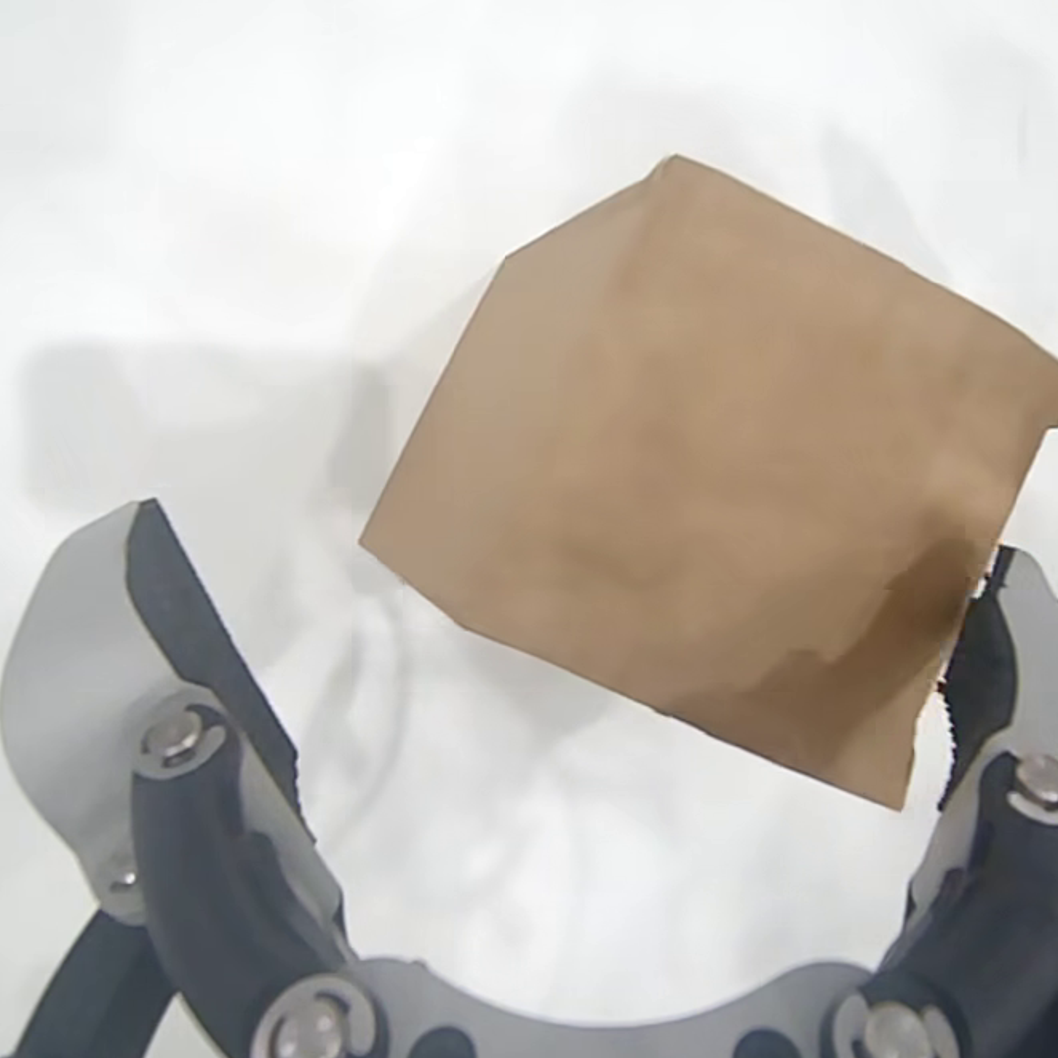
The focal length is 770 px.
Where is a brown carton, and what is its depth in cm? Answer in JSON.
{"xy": [723, 502], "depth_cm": 11.3}
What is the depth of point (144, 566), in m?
0.094
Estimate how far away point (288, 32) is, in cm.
15.6
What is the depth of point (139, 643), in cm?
8.6
